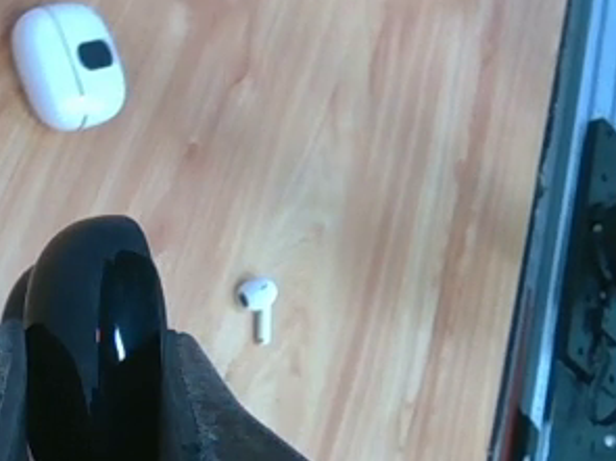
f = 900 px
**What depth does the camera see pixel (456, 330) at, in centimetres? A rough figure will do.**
56 centimetres

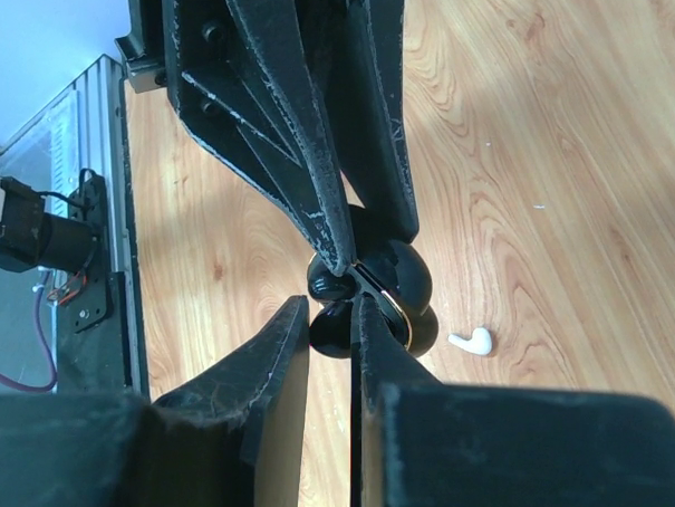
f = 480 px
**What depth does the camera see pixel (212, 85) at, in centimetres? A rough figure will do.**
15 centimetres

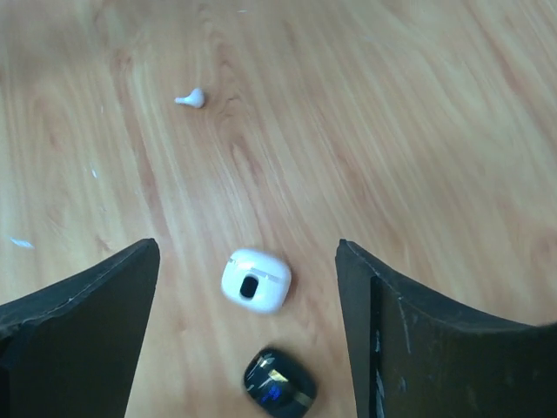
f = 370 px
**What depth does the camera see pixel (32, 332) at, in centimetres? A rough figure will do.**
7 centimetres

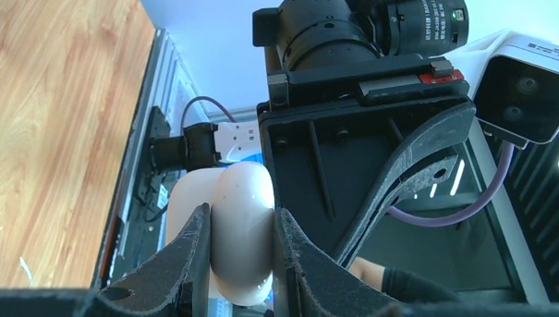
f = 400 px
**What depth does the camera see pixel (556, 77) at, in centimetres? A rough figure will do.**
20 centimetres

